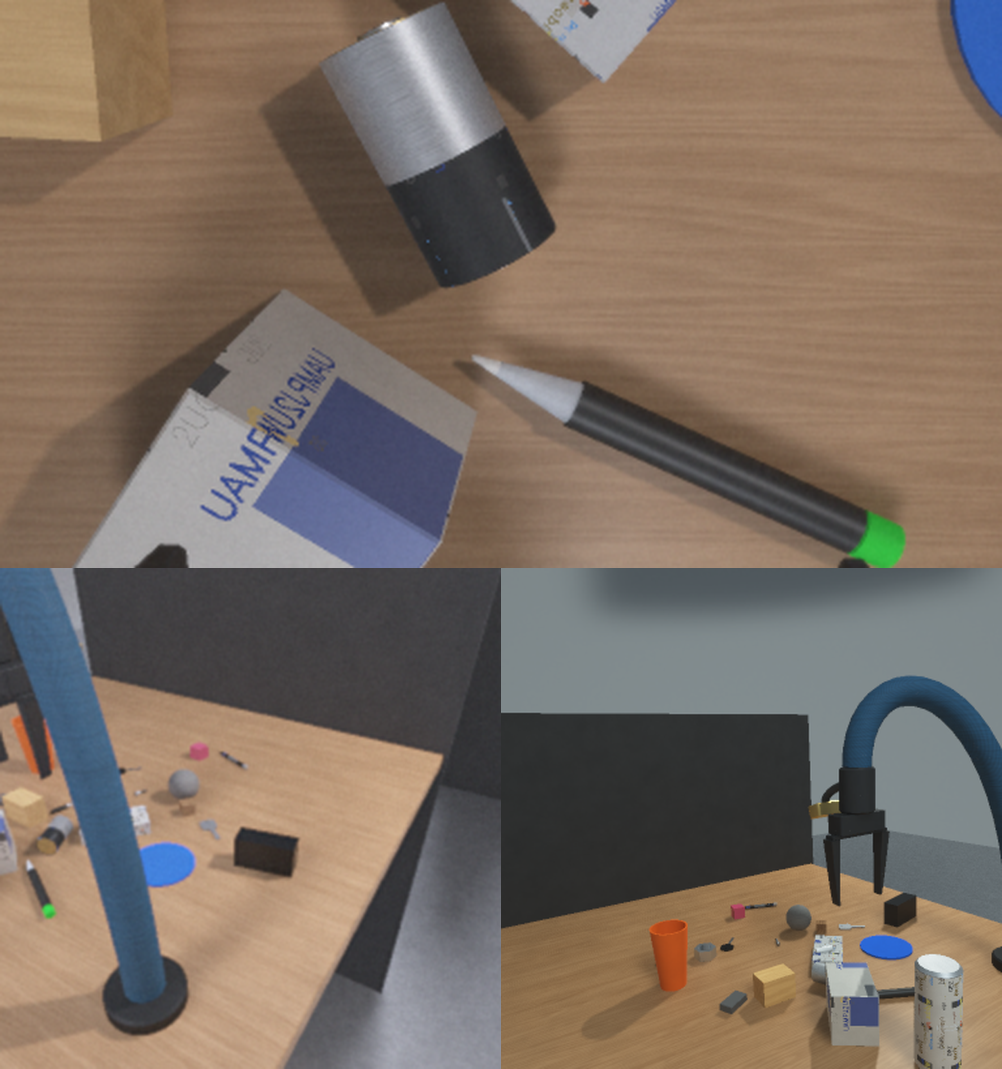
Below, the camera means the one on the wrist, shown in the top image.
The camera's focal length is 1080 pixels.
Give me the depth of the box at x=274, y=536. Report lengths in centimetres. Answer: 23.7 centimetres
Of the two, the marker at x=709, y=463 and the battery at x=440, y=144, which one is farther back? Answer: The marker
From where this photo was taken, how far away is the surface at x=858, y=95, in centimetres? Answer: 26.9 centimetres
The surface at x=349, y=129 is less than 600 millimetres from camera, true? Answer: Yep
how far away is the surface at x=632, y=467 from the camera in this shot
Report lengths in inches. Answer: 12.0 inches
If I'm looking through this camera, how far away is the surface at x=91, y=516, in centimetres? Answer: 32.3 centimetres
